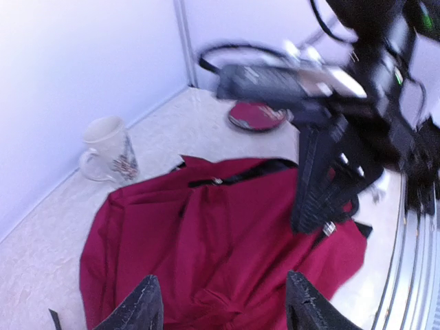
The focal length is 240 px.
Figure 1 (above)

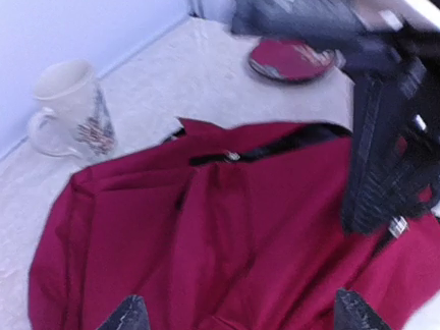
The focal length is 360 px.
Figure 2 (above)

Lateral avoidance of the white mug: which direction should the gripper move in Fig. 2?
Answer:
right
